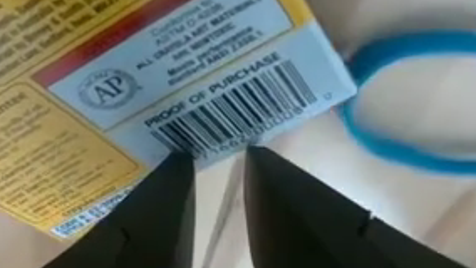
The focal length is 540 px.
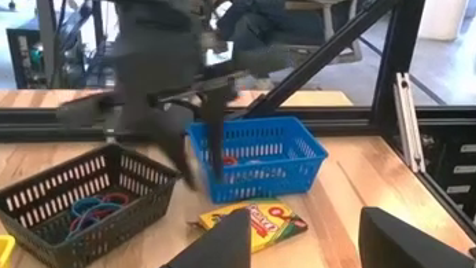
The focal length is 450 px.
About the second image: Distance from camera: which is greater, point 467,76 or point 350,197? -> Between point 350,197 and point 467,76, the one that lies farther from the camera is point 467,76.
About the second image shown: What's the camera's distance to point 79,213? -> The distance from the camera to point 79,213 is 49.0 centimetres.
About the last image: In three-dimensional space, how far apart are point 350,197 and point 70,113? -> The vector from point 350,197 to point 70,113 has a length of 34.9 centimetres.
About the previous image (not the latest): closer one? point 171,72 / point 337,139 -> Of point 337,139 and point 171,72, the one nearer the lens is point 171,72.
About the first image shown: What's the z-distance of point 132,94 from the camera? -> The distance from the camera to point 132,94 is 9.5 centimetres.
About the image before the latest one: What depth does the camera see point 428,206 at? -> Point 428,206 is at a depth of 17.2 centimetres.
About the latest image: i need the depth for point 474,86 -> Point 474,86 appears at a camera distance of 316.9 centimetres.
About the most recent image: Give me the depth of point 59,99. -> The range from the camera to point 59,99 is 74.8 centimetres.
